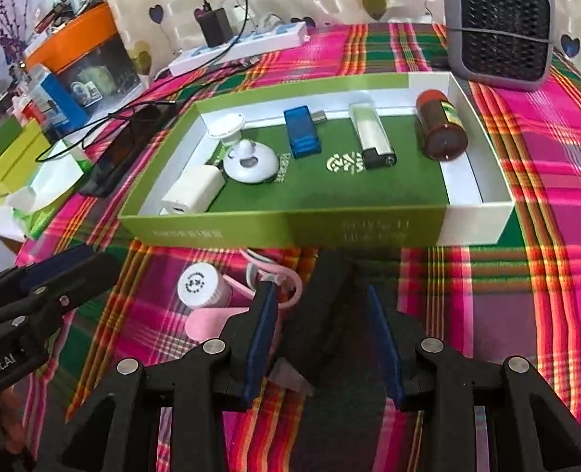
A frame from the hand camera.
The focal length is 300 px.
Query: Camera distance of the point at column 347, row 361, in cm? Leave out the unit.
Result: 12.9
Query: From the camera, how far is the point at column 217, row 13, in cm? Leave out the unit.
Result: 38.0
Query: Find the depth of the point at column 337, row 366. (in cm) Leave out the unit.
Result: 12.8
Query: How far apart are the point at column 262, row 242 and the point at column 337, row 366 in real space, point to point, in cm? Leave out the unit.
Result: 8.1
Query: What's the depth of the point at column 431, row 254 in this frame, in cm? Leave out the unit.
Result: 14.7
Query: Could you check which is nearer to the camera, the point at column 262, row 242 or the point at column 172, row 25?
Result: point at column 262, row 242
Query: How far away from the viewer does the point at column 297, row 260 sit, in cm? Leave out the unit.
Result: 16.8
